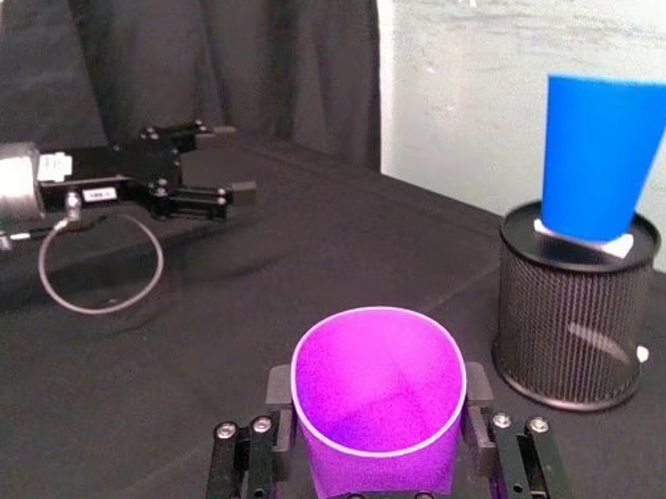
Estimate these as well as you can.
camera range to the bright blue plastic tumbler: 24.6 cm
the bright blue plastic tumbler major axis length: 8.1 cm
